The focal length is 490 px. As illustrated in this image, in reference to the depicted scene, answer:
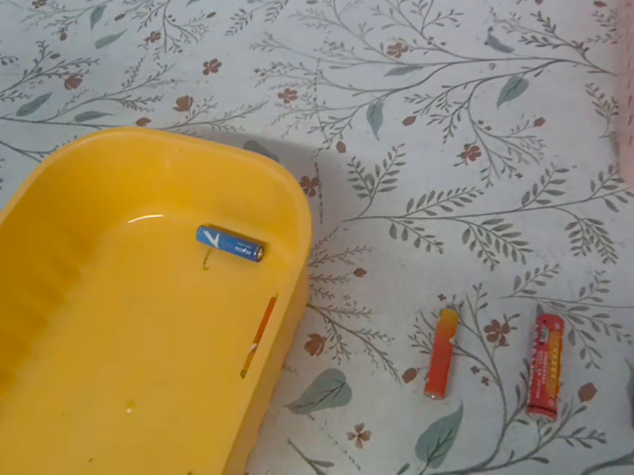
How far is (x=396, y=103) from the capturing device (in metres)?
0.351

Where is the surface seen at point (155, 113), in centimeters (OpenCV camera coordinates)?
(-12.5, -9.0, 38.3)

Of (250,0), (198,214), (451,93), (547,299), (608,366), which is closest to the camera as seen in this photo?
(608,366)

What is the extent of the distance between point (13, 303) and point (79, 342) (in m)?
0.041

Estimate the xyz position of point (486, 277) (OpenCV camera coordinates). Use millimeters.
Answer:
(96, 21, 277)

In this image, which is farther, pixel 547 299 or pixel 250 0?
pixel 250 0

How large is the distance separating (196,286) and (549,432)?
0.670 ft

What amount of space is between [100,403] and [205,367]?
59mm

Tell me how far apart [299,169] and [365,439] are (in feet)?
0.550

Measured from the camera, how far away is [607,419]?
0.765 feet

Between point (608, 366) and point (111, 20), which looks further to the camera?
point (111, 20)

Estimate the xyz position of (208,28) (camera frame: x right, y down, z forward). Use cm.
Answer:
(-9.3, -16.8, 42.4)

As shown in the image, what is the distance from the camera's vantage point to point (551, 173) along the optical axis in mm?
304

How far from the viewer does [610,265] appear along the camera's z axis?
270 millimetres

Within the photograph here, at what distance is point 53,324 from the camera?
0.965 ft

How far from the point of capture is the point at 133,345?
286 millimetres

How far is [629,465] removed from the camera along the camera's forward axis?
0.223 m

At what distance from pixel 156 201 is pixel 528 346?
0.235 m

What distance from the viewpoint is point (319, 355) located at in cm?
26.9

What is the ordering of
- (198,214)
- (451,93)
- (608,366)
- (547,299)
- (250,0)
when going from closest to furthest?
1. (608,366)
2. (547,299)
3. (198,214)
4. (451,93)
5. (250,0)

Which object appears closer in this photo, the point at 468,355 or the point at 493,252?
the point at 468,355

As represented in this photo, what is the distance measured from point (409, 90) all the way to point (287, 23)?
0.129 meters

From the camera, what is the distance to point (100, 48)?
17.08 inches
